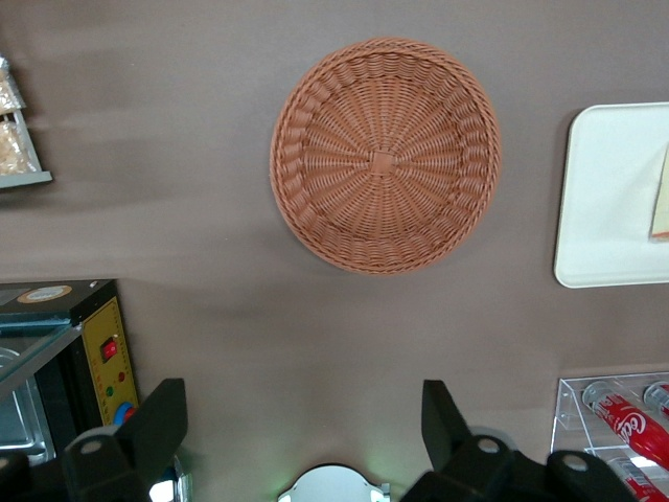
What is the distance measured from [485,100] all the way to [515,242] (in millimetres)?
220

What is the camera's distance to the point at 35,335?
48.4 cm

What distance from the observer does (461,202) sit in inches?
21.74

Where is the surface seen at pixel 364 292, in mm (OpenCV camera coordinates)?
(41, 55, 619)

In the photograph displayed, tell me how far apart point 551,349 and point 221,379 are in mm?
541

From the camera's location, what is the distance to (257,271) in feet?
1.98

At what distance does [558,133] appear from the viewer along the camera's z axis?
565 mm

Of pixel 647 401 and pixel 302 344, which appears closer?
pixel 302 344

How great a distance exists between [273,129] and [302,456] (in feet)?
1.78

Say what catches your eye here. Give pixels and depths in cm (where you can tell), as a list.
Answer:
- tray (612, 209): 59.8 cm
- basket (385, 155): 55.7 cm
- sandwich (661, 199)

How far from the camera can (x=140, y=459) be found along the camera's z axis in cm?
11.5

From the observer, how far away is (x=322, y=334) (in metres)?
0.64

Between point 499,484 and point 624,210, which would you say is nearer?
point 499,484

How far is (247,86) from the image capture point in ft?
1.74

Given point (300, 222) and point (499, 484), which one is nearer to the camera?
point (499, 484)

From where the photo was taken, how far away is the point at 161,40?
51.1 cm

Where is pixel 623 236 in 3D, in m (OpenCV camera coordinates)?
(0.434, -0.030, 0.611)

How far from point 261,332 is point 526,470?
0.56m
